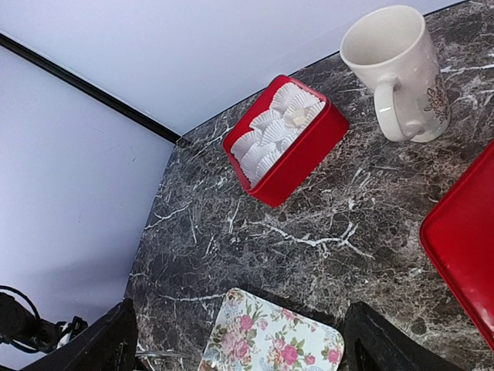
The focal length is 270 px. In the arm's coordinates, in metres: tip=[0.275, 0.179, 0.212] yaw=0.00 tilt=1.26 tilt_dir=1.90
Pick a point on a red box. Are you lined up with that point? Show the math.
Red box: at (328, 127)
Where the gripper would land if it went straight down: (391, 329)
Error right in the image ≈ 0.001 m
Error up in the image ≈ 0.263 m
Image right, in the arm's axes = (cos(yaw), sin(yaw)) = (cos(0.00), sin(0.00)) = (1.000, 0.000)
Image up, in the arm's axes = (-sin(yaw), cos(yaw)) = (0.000, 1.000)
Move = error right × image right + error up × image up = 0.001 × (1.000, 0.000) + 0.263 × (0.000, 1.000) = (0.001, 0.263) m
New position = tip + move = (0.275, 0.179) + (0.001, 0.263) = (0.276, 0.442) m
Distance to move = √(0.001² + 0.263²) = 0.263 m
Lined up (within 0.02 m)? 0.263 ≥ 0.02, so no
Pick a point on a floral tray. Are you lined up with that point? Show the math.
Floral tray: at (256, 335)
Where the gripper would land if it went straight down: (391, 329)
Error right in the image ≈ -0.183 m
Error up in the image ≈ 0.024 m (measured in the arm's xy plane; from this camera angle, the point appears below the landing spot)
Image right, in the arm's axes = (cos(yaw), sin(yaw)) = (cos(0.00), sin(0.00)) = (1.000, 0.000)
Image up, in the arm's axes = (-sin(yaw), cos(yaw)) = (0.000, 1.000)
Move = error right × image right + error up × image up = -0.183 × (1.000, 0.000) + 0.024 × (0.000, 1.000) = (-0.183, 0.024) m
New position = tip + move = (0.275, 0.179) + (-0.183, 0.024) = (0.092, 0.203) m
Distance to move = √((-0.183)² + 0.024²) = 0.185 m
Lined up (within 0.02 m)? 0.185 ≥ 0.02, so no
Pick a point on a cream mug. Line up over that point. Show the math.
Cream mug: at (388, 49)
Where the gripper would land if it went straight down: (391, 329)
Error right in the image ≈ 0.125 m
Error up in the image ≈ 0.243 m
Image right, in the arm's axes = (cos(yaw), sin(yaw)) = (cos(0.00), sin(0.00)) = (1.000, 0.000)
Image up, in the arm's axes = (-sin(yaw), cos(yaw)) = (0.000, 1.000)
Move = error right × image right + error up × image up = 0.125 × (1.000, 0.000) + 0.243 × (0.000, 1.000) = (0.125, 0.243) m
New position = tip + move = (0.275, 0.179) + (0.125, 0.243) = (0.400, 0.422) m
Distance to move = √(0.125² + 0.243²) = 0.273 m
Lined up before the move (within 0.02 m)? 0.273 ≥ 0.02, so no
